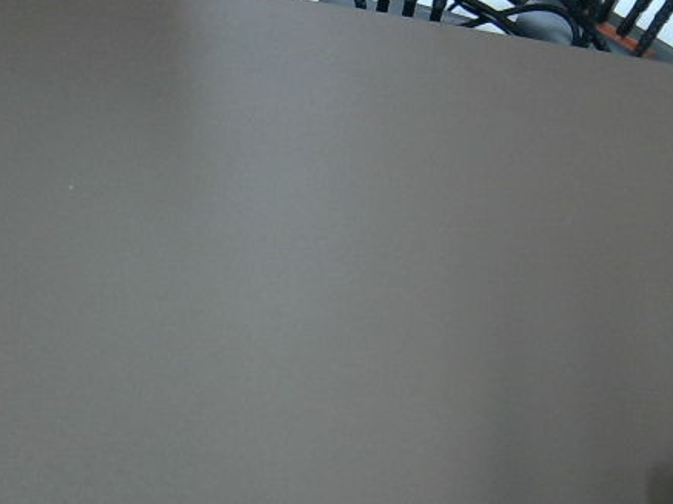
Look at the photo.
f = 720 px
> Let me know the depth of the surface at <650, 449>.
257 mm
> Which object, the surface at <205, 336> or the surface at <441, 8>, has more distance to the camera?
the surface at <441, 8>
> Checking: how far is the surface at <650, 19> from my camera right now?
451 mm
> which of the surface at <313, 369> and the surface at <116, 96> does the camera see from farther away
the surface at <116, 96>
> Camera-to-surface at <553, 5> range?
422 mm
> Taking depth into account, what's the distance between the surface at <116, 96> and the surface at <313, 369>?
152 mm
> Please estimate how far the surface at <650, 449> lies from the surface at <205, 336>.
166 mm
